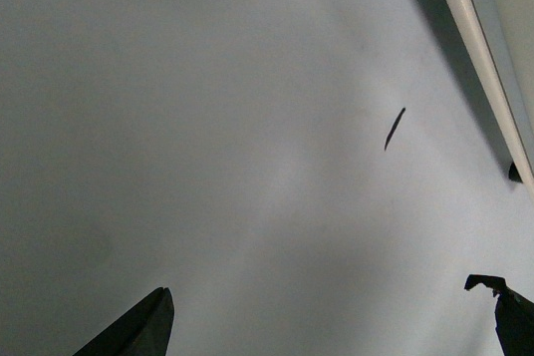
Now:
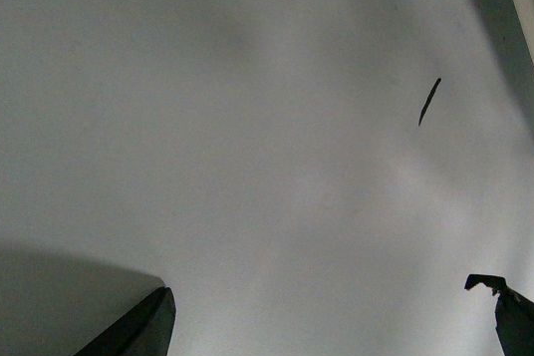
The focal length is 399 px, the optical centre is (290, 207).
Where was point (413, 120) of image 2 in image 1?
[380, 143]
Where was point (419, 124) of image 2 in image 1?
[386, 147]
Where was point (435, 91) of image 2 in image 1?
[401, 118]
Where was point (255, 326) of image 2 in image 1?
[230, 323]
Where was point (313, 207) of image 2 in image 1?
[285, 218]
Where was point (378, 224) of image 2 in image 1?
[346, 236]
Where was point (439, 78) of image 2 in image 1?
[404, 107]
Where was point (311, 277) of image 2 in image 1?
[282, 281]
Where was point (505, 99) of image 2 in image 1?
[468, 125]
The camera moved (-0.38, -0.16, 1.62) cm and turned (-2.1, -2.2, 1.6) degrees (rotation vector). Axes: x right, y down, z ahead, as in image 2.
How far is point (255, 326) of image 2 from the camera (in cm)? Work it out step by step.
Same point in image 1: (230, 323)
Lens distortion: small
With the camera's turn undone = (230, 323) rotated by (2.1, 2.2, -1.6) degrees = (249, 308)
Parallax in y = 308 − 326 = -18 px
Pixels from centre = 308 − 207 = 101 px
Depth = (focal length × move down − pixels from centre × move ahead) ÷ parallax = (399 × (-0.16) − 101 × 1.62) ÷ (-18) = (-63.84 − 163.62) ÷ (-18) = -227.46 ÷ (-18) = 12.6 cm
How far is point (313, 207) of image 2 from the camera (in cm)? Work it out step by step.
Same point in image 1: (285, 218)
Lens distortion: small
With the camera's turn undone = (285, 218) rotated by (2.1, 2.2, -1.6) degrees = (300, 203)
Parallax in x = 300 − 313 = -13 px
Pixels from centre = 300 − 290 = 10 px
Depth = (focal length × move right − pixels from centre × move ahead) ÷ parallax = (399 × (-0.38) − 10 × 1.62) ÷ (-13) = (-151.62 − 16.2) ÷ (-13) = -167.82 ÷ (-13) = 12.9 cm
